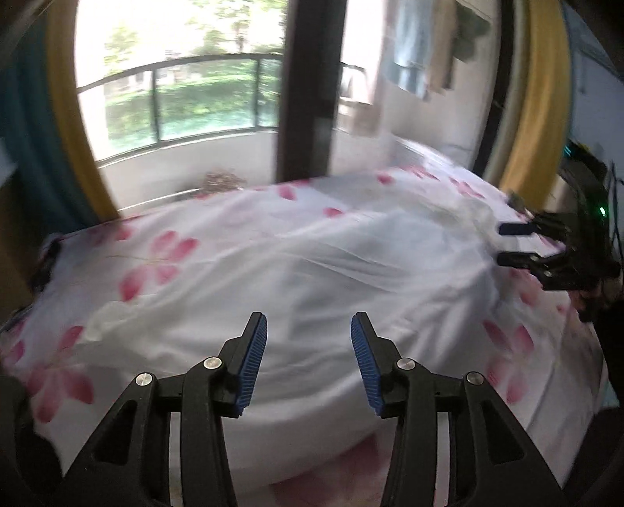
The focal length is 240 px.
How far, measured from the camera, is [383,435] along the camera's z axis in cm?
12.0

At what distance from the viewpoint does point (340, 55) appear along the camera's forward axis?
322 millimetres

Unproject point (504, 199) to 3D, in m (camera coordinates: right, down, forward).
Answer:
(0.518, -0.149, 0.467)

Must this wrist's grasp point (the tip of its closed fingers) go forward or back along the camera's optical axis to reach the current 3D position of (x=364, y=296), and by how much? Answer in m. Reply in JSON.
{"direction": "forward", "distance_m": 0.049}

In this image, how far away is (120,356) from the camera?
0.136 m

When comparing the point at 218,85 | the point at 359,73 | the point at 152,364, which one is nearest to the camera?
the point at 152,364

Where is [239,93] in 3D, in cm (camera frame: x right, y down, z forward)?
(-50.1, -117.8, 140.9)

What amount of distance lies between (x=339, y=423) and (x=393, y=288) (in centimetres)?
11.1

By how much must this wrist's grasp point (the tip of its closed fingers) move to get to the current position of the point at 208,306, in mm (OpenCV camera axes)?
(-81, 6, 49)

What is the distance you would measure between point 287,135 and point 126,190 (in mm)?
1554

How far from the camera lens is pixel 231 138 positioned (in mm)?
1489

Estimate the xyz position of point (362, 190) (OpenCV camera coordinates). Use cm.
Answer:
(9.2, -11.1, 39.4)

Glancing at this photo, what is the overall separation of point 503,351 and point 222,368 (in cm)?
24.8

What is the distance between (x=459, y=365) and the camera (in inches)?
6.09

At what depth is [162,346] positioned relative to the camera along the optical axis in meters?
0.151

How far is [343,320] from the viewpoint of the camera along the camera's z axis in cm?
16.9

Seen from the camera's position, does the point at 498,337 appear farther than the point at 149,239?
No

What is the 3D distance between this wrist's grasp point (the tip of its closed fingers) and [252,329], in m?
0.039

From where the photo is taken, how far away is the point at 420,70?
975mm

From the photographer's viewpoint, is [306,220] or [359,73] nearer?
[306,220]

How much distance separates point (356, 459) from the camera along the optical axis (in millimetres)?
108

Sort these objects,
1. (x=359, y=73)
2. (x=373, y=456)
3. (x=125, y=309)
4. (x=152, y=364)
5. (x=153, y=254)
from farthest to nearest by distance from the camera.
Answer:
(x=359, y=73), (x=153, y=254), (x=125, y=309), (x=152, y=364), (x=373, y=456)

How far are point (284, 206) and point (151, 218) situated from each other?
19.2 centimetres

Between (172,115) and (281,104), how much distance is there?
4.881 feet

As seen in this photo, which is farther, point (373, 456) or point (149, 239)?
point (149, 239)

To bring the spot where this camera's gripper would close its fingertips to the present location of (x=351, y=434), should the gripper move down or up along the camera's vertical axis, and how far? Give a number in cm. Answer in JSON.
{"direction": "down", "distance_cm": 8.0}

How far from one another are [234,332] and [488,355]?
0.224 m
